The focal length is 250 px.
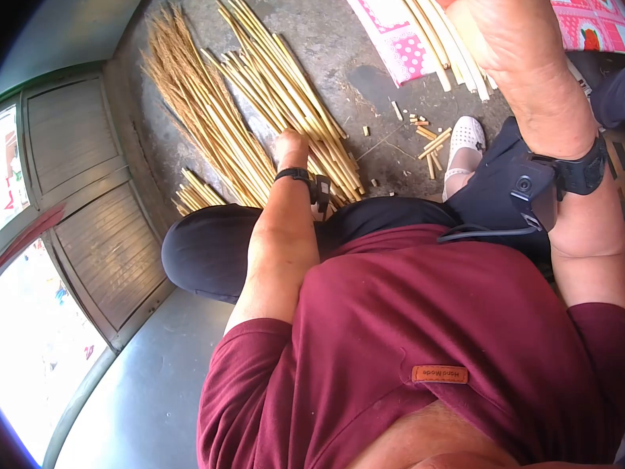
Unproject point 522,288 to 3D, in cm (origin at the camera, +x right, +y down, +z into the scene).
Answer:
(17.5, 4.7, 14.6)

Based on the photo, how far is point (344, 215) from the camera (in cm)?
38.8

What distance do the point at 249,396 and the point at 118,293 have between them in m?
0.872

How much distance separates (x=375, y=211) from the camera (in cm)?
36.1

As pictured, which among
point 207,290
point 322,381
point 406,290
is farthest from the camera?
point 207,290

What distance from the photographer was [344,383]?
13.6 cm

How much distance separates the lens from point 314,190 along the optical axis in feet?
1.430

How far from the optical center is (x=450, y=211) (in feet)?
1.105

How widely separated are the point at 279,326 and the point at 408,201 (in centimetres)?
26.4

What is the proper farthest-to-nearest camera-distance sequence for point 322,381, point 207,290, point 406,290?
point 207,290 → point 406,290 → point 322,381

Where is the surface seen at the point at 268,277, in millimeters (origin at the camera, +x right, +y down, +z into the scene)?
(-46, 44, 247)

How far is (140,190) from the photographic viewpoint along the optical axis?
815mm

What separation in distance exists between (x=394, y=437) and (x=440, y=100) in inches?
25.09

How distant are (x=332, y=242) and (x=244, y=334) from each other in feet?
0.696

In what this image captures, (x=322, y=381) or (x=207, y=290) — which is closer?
(x=322, y=381)

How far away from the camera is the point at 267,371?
0.161m

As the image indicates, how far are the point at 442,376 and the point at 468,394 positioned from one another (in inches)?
0.93

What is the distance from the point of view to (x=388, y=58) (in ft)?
0.752

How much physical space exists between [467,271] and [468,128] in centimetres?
45.8

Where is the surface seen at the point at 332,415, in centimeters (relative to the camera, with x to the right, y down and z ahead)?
(1.0, 11.2, 12.0)

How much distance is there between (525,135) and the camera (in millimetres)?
108

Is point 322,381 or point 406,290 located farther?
point 406,290

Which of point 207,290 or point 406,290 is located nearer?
point 406,290
